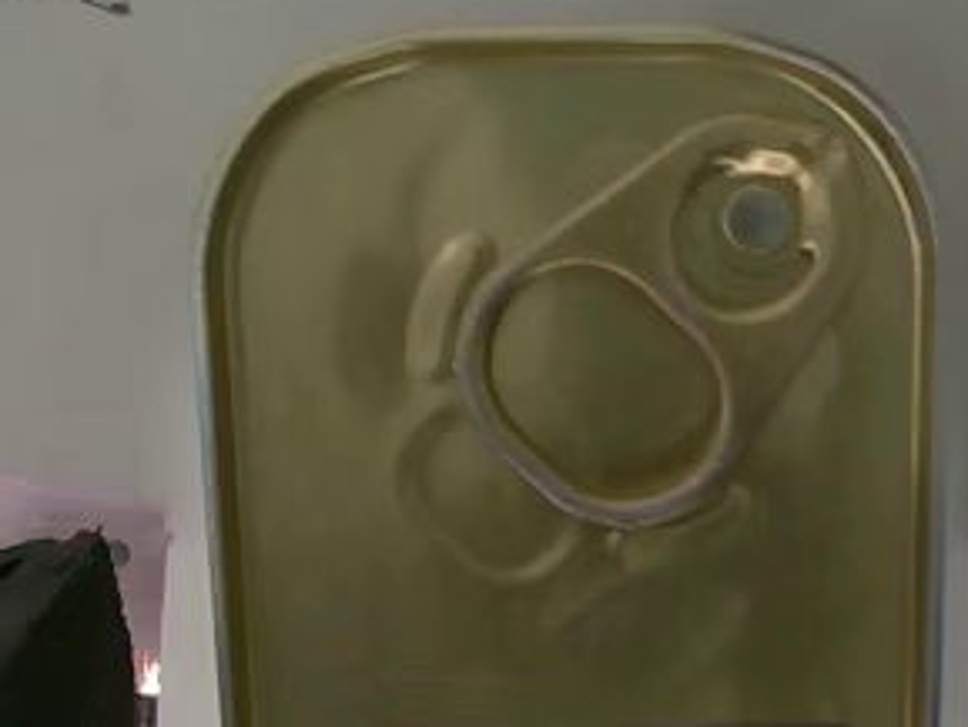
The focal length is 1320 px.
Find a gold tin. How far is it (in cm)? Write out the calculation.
Location: (571, 654)
Endpoints: (221, 654), (931, 642)
Size in pixels = sqrt((931 - 221)^2 + (654 - 642)^2) = 710 px
Physical size: about 5.9 cm
Depth = focal length * physical size / size in pixels = 1320 * 5.9 / 710 = 11.0 cm
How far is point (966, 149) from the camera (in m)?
0.15
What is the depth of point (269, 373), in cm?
10.6
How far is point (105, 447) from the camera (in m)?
0.15
